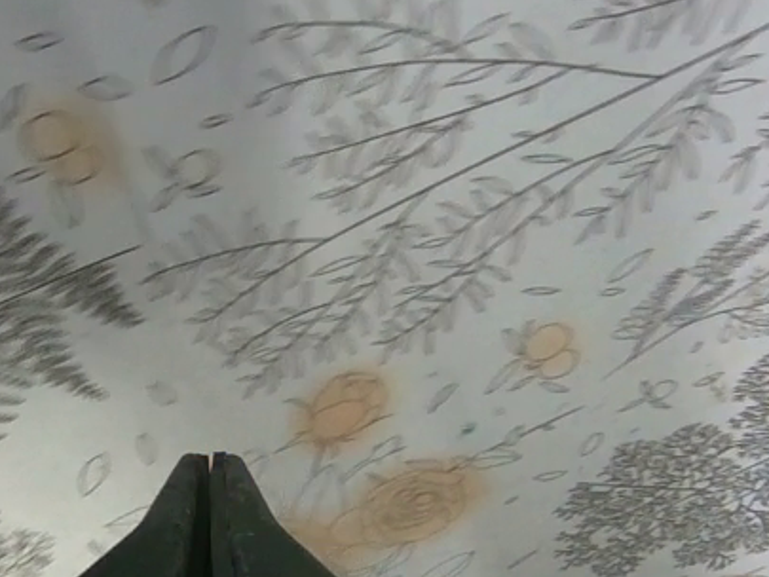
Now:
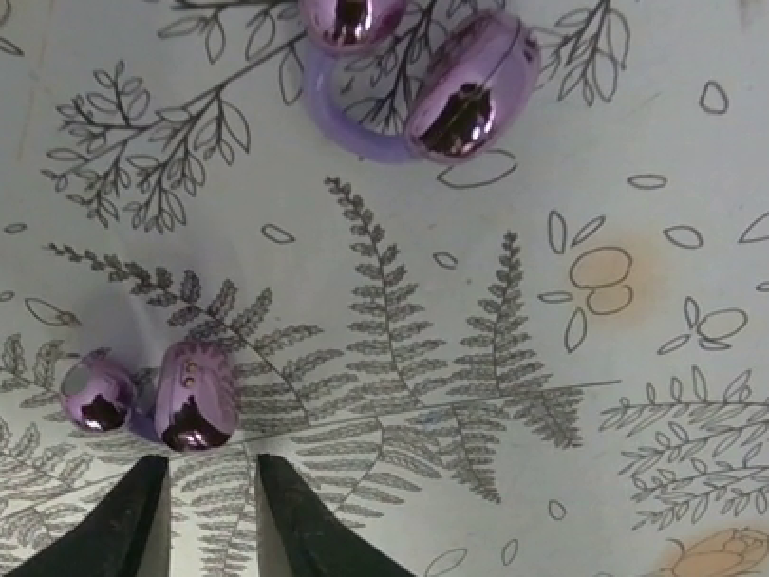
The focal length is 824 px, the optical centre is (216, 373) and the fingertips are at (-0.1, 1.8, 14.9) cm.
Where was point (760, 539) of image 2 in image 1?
[370, 381]
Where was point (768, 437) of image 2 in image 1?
[309, 274]
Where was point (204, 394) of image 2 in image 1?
out of view
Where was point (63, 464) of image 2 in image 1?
out of view
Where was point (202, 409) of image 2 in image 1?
out of view
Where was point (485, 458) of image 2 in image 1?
[62, 354]
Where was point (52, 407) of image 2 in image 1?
out of view
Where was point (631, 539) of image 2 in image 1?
[251, 409]
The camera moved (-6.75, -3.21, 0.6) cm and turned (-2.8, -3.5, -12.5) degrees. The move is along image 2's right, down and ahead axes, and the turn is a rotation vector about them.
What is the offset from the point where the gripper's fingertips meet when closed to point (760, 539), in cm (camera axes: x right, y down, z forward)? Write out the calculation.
Same point in image 1: (370, 381)
Lens distortion: small
With the camera's turn undone = (370, 381) rotated by (2.8, 3.5, 12.5) degrees = (421, 380)
Parallax in x = 421 - 760 = -339 px
Pixels from centre = 421 - 216 = 205 px
Depth = (focal length * move right - pixels from centre * move ahead) / parallax = (824 * (-6.75) - 205 * 0.6) / (-339) = (-5562 - 123) / (-339) = -5685 / (-339) = 16.8 cm
Right of the camera = (x - centre x) * depth / focal length = (760 - 216) * 16.8 / 824 = 11.1 cm
Down from the camera = (y - centre y) * depth / focal length = (539 - 373) * 16.8 / 824 = 3.4 cm
From the fingertips = (right, down, depth) - fingertips = (11.1, 3.4, 16.8) - (-0.1, 1.8, 14.9) = (11.2, 1.6, 1.9) cm
Would closing now pinch that exact spot? no
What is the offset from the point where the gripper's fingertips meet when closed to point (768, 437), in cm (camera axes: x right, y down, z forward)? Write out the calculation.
Same point in image 1: (309, 274)
Lens distortion: small
With the camera's turn undone = (309, 274) rotated by (2.8, 3.5, 12.5) degrees = (385, 260)
Parallax in x = 385 - 768 = -383 px
Pixels from centre = 385 - 216 = 169 px
Depth = (focal length * move right - pixels from centre * move ahead) / parallax = (824 * (-6.75) - 169 * 0.6) / (-383) = (-5562 - 101.4) / (-383) = -5663.4 / (-383) = 14.8 cm
Right of the camera = (x - centre x) * depth / focal length = (768 - 216) * 14.8 / 824 = 9.9 cm
Down from the camera = (y - centre y) * depth / focal length = (437 - 373) * 14.8 / 824 = 1.1 cm
From the fingertips = (right, down, depth) - fingertips = (9.9, 1.1, 14.8) - (-0.1, 1.8, 14.9) = (10.0, -0.7, -0.1) cm
Would closing now pinch that exact spot? no
